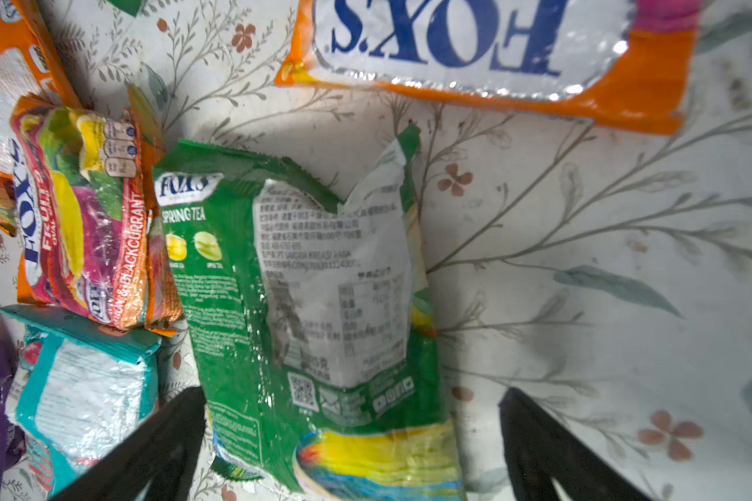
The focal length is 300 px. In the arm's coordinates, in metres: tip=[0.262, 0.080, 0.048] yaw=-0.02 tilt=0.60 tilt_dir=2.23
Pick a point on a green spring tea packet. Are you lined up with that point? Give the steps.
Green spring tea packet: pixel (301, 272)
Spot straight below the gripper: (356, 405)
Gap right in the picture ≈ -0.016 m
Gap up in the picture ≈ 0.040 m
Picture right, in the arm's axes = (cos(yaw), sin(yaw)) = (cos(-0.02), sin(-0.02)) = (1.000, -0.020)
Picture up, in the arm's axes = (-sin(yaw), cos(yaw)) = (0.020, 1.000)
Move = gap right · picture right + gap up · picture up = -0.016 · (1.000, -0.020) + 0.040 · (0.020, 1.000) = (-0.015, 0.040) m
Goal = tip + move = (0.262, 0.080) + (-0.015, 0.040) = (0.247, 0.120) m
Distance to move = √((-0.015)² + 0.040²) = 0.043 m
Lined up (within 0.02 m)? 0.043 ≥ 0.02, so no
